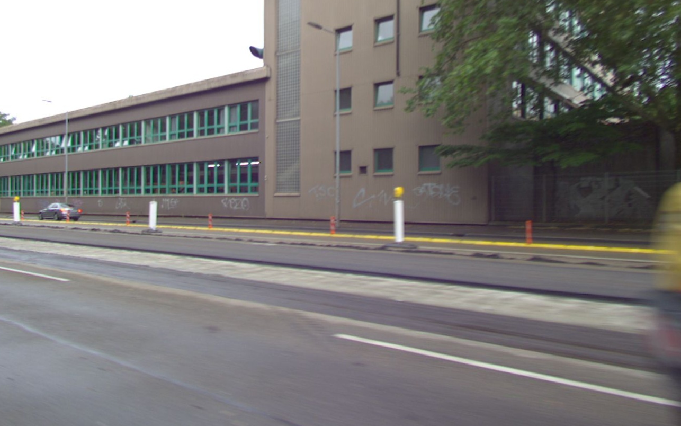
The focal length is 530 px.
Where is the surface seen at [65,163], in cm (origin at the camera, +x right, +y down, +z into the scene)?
(-2528, -443, 4623)

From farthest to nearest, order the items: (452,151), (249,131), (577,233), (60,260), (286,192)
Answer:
(249,131) → (286,192) → (452,151) → (577,233) → (60,260)

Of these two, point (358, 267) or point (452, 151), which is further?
point (452, 151)

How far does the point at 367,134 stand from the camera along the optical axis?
101 feet

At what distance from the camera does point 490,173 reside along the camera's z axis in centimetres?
2686

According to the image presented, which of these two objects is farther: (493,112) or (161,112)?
(161,112)

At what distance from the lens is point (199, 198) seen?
1558 inches

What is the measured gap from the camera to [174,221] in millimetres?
40232

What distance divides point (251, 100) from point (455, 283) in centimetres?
2948

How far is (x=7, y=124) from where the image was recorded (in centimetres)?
7071

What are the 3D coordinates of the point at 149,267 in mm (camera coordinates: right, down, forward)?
(-4371, 1219, 11744)

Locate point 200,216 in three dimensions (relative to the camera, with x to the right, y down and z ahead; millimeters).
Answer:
(-10722, 268, 39543)

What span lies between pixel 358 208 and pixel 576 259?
63.7 feet

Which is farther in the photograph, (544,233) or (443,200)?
(443,200)

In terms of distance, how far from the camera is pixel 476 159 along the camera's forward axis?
24988mm

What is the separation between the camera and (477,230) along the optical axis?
85.3 ft

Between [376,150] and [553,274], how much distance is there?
21.4 m

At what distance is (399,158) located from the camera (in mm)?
29598

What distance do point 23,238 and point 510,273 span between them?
19244 millimetres

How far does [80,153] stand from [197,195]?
1867 cm

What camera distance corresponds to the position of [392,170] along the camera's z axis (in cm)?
3377

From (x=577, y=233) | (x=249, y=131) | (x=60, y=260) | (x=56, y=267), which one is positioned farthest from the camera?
(x=249, y=131)

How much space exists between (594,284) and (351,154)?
23.7 metres
